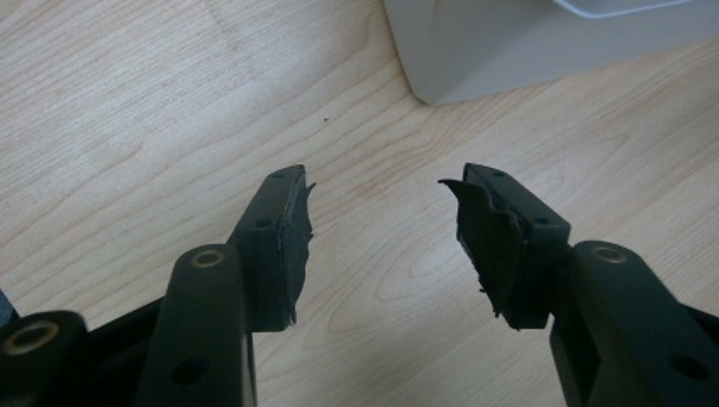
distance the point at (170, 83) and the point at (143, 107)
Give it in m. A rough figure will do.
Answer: 0.02 m
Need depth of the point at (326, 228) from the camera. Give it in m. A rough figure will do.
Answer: 0.19 m
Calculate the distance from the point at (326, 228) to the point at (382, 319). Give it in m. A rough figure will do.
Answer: 0.06 m
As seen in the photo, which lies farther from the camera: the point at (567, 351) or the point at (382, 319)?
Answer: The point at (382, 319)
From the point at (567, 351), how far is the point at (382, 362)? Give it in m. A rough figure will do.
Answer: 0.14 m
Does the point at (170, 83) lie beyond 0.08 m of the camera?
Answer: Yes
